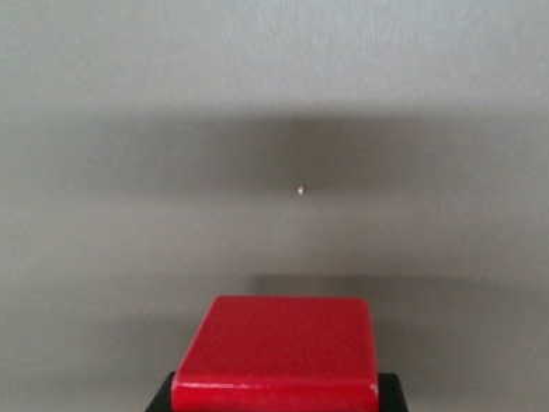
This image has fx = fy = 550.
Input: i need the depth for the spot at (451,85)
Report lengths in cm.
Output: 18.1 cm
Input: Estimate the camera's range to the spot at (243,94). Report lengths in cm.
Output: 19.0 cm
Input: Range to the spot at (153,284) (cm)?
Output: 21.2 cm
Input: I'm checking: the spot at (312,177) further than 8.9 cm from the camera? (yes/no)
Output: Yes
